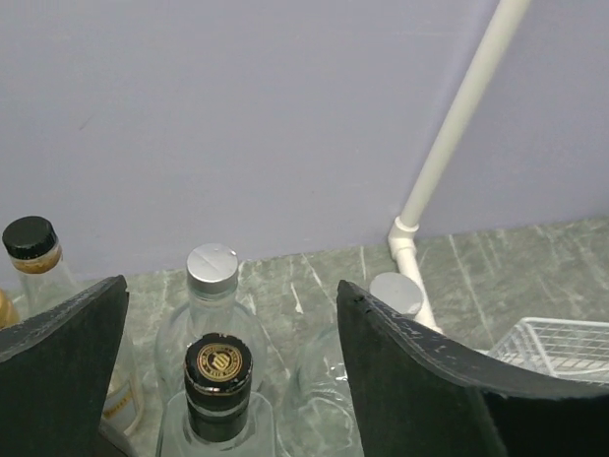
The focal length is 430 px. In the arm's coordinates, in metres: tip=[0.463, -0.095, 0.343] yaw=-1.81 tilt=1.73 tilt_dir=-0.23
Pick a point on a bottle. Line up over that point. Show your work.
Bottle: pixel (216, 437)
Spot straight below the gripper: (226, 368)
Error right in the image ≈ -0.002 m
Error up in the image ≈ -0.012 m
Image right, in the arm's axes = (cos(yaw), sin(yaw)) = (cos(-1.81), sin(-1.81)) = (-0.237, -0.972)
Image up, in the arm's axes = (-sin(yaw), cos(yaw)) = (0.972, -0.237)
Move = error right × image right + error up × image up = -0.002 × (-0.237, -0.972) + (-0.012) × (0.972, -0.237) = (-0.011, 0.005) m
Target = tip + move = (0.463, -0.095) + (-0.011, 0.005) = (0.452, -0.090) m
Distance to move = √((-0.011)² + 0.005²) = 0.012 m
Lined up to begin with (within 0.02 m)? 0.012 < 0.02, so yes
